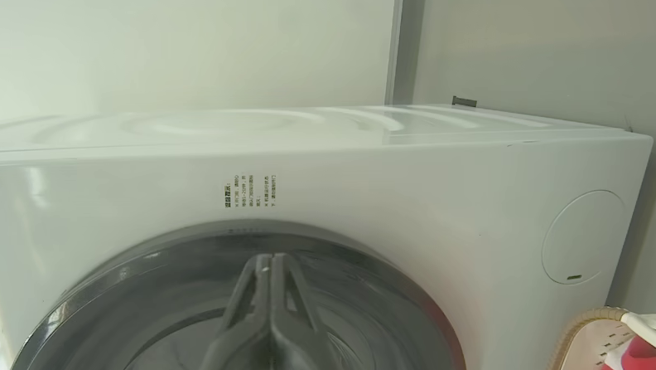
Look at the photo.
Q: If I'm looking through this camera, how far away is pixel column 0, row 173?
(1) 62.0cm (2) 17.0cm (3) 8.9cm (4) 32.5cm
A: (4) 32.5cm
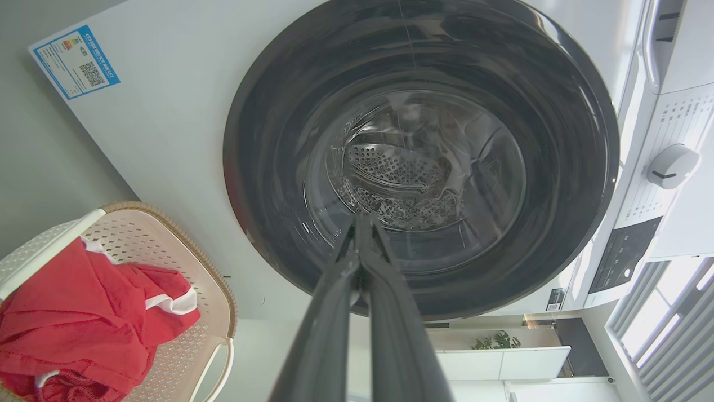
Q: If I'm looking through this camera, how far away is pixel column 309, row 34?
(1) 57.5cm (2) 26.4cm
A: (2) 26.4cm
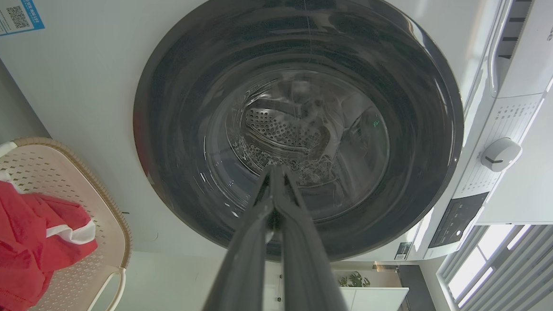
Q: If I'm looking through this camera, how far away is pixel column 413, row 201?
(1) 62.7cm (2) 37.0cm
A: (2) 37.0cm
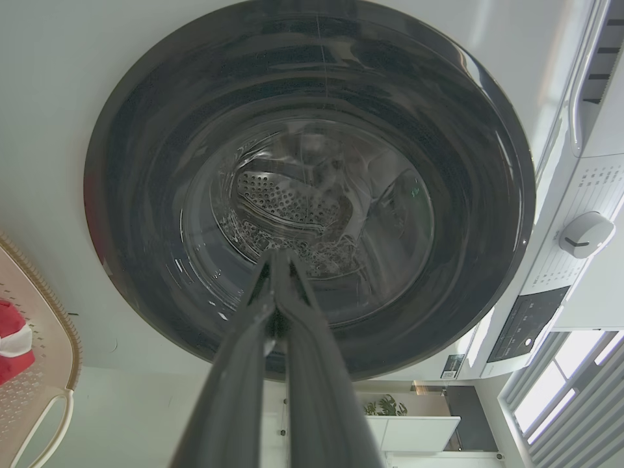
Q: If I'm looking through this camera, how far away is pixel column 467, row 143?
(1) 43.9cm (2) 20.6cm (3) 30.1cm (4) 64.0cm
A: (3) 30.1cm
